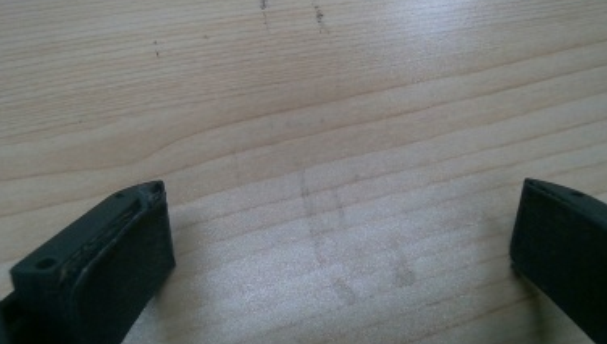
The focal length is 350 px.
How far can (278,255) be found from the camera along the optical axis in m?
0.110

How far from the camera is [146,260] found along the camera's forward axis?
0.270 ft

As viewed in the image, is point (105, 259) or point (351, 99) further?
point (351, 99)

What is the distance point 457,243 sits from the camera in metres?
0.109

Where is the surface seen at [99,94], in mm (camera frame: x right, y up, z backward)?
(-81, 31, -138)

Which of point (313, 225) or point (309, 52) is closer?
point (313, 225)

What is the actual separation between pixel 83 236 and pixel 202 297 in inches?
1.94

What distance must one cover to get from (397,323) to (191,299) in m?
0.061

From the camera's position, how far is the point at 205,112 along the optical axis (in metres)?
0.135

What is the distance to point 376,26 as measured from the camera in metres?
0.151

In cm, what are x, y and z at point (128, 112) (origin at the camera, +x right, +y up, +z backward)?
(-6.8, 2.3, -13.5)

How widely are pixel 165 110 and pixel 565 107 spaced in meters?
0.155

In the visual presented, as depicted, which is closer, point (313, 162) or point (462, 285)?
point (462, 285)

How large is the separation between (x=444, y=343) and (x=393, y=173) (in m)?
0.054

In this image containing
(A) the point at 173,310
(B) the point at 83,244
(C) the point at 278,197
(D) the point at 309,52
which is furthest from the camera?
(D) the point at 309,52

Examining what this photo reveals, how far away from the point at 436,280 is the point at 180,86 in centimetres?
11.7

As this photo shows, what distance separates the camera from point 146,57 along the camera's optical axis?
5.71 inches

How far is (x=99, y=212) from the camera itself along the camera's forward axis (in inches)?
2.91

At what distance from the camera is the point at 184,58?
145 mm

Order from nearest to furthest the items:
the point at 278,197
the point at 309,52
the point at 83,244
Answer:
the point at 83,244
the point at 278,197
the point at 309,52

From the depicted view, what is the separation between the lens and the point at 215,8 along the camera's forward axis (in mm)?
154

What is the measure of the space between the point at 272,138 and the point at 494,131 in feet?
0.272

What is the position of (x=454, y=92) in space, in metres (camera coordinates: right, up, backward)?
(0.060, 0.031, -0.138)
